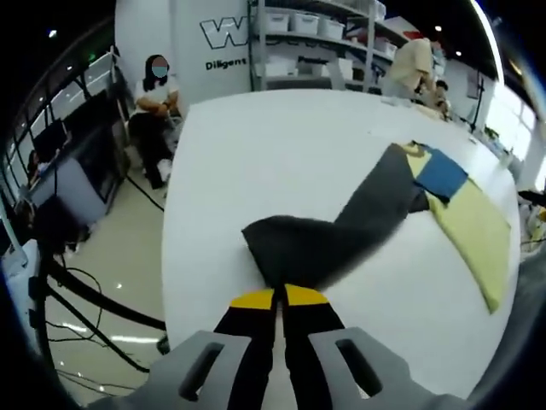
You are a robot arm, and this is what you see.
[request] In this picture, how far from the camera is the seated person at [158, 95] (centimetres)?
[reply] About 114.0 centimeters.
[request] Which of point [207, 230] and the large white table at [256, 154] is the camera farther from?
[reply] The large white table at [256, 154].
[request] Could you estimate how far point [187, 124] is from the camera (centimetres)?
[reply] About 48.5 centimeters.
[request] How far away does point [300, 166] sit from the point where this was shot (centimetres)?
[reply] About 30.0 centimeters.
